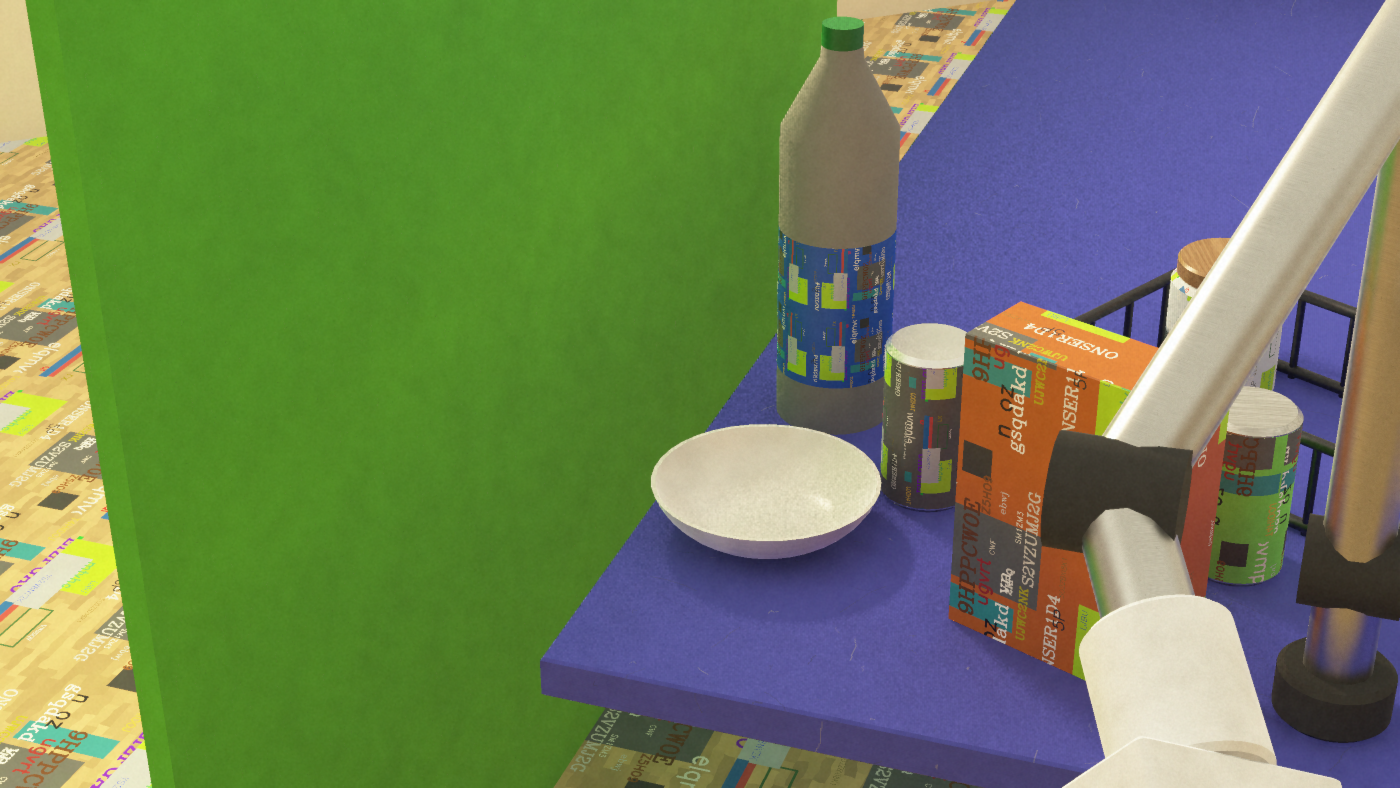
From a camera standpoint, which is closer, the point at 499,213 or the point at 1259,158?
the point at 499,213

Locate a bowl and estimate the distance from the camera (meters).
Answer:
[765, 489], 1.532 meters

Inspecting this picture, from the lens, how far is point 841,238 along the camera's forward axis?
5.040 ft

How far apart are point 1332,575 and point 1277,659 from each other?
0.09 meters

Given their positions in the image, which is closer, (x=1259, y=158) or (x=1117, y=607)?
(x=1117, y=607)

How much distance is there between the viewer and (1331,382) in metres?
1.66

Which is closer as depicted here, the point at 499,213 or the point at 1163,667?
the point at 1163,667

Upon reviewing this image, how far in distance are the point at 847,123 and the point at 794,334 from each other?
174 mm

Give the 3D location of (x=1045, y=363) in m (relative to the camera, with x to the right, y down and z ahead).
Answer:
(0.206, -0.018, 1.260)

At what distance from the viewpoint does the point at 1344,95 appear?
3.357 ft

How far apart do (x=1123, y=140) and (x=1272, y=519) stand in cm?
82.5

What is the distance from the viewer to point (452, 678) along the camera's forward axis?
1.97m

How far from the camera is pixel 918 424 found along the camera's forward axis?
1.48m

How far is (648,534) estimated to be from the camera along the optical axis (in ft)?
4.88

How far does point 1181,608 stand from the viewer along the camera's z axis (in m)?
0.89

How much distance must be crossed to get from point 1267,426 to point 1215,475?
4.63 inches

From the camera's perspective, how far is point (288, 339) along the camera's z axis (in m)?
1.57

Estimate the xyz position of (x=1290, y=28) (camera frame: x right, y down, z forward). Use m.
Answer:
(0.687, -0.425, 2.460)
